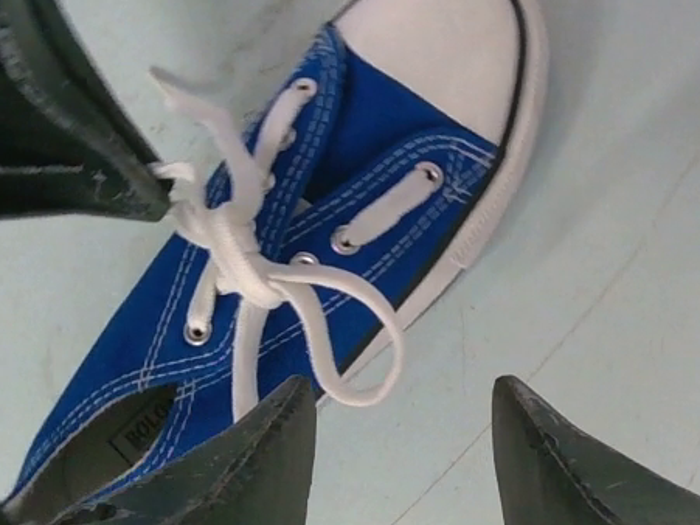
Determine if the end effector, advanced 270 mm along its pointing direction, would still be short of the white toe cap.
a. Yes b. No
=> b. No
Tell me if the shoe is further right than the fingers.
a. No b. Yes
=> a. No
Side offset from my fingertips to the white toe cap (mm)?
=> 10 mm right
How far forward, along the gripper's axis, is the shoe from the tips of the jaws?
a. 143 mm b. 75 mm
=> b. 75 mm
